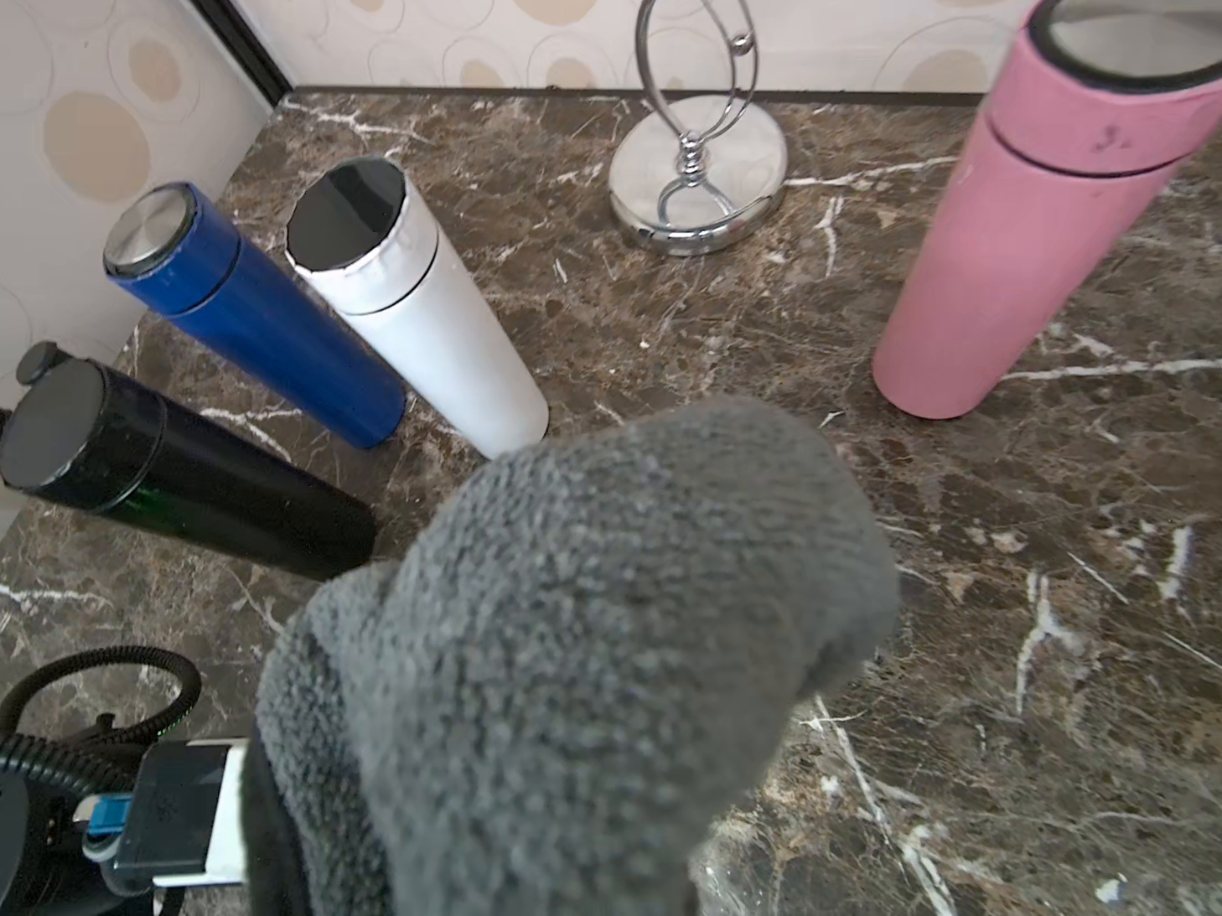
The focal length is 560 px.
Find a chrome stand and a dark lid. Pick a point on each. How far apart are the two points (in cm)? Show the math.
Chrome stand: at (692, 191), depth: about 44.9 cm
Dark lid: at (345, 212), depth: about 24.6 cm
Difference across the image: about 22.7 cm
Depth difference = 44.9 - 24.6 = 20.3 cm
Distance = sqrt(difference across the image^2 + depth difference^2) = sqrt(22.7^2 + 20.3^2) = 30.5 cm
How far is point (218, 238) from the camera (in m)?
0.299
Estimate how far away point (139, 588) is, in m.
0.487
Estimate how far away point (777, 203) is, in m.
0.440
